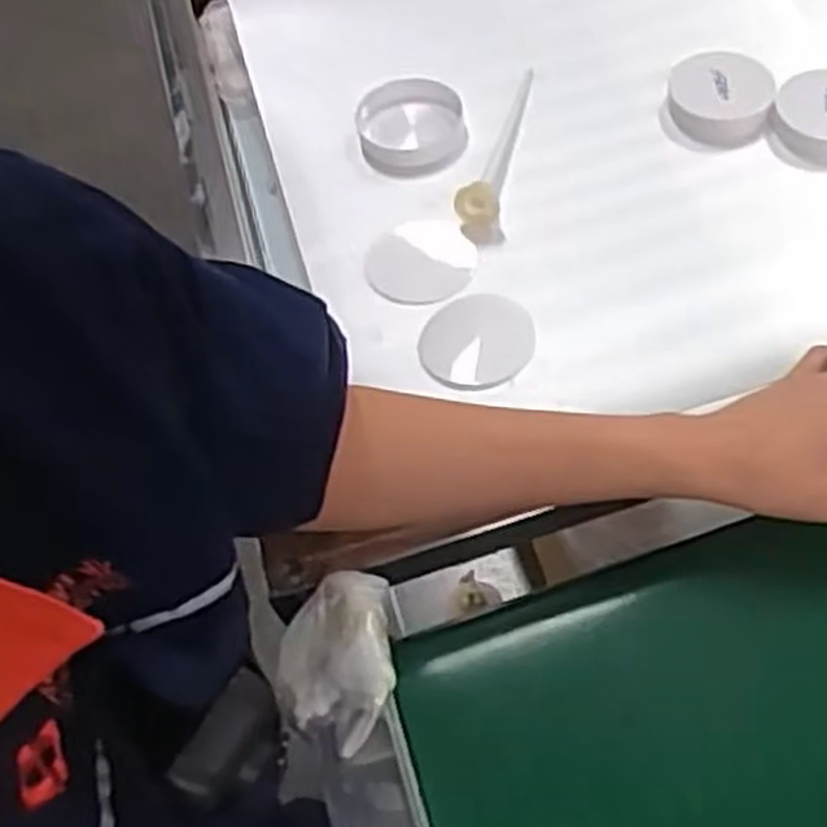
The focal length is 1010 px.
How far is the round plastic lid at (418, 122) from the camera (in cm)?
73.4
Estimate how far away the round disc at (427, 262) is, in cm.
66.8
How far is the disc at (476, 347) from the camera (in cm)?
62.2
